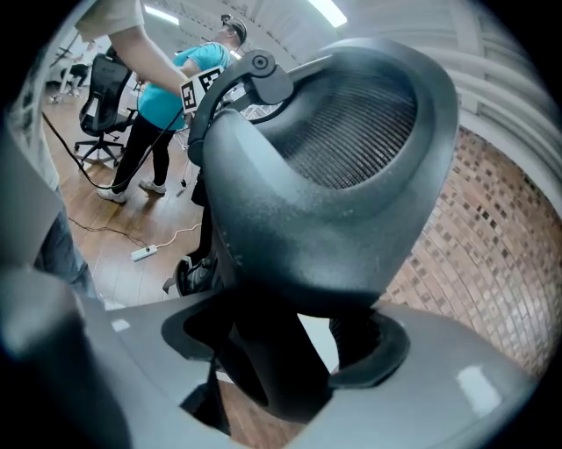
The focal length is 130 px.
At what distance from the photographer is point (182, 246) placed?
3.306ft

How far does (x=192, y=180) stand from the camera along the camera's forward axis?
1706mm

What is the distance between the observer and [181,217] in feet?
3.906

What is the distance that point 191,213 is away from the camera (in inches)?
52.10

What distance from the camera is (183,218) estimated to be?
120.4 cm

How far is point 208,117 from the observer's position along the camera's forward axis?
0.665 feet

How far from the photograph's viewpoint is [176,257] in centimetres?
91.8

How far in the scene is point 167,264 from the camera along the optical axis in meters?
0.828

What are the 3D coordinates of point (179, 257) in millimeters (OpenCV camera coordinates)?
(-880, 280, 936)

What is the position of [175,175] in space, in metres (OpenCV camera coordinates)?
(-1.521, -0.683, 1.493)

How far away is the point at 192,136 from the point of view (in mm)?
206
